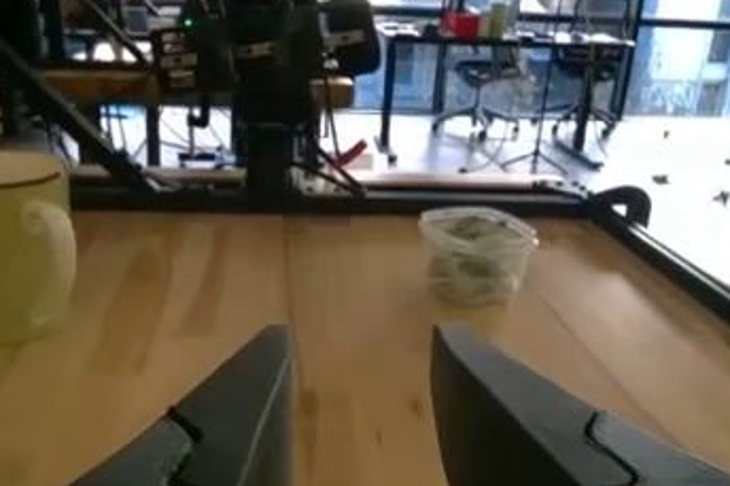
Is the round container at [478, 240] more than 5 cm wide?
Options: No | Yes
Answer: Yes
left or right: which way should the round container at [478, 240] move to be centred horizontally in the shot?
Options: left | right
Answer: left
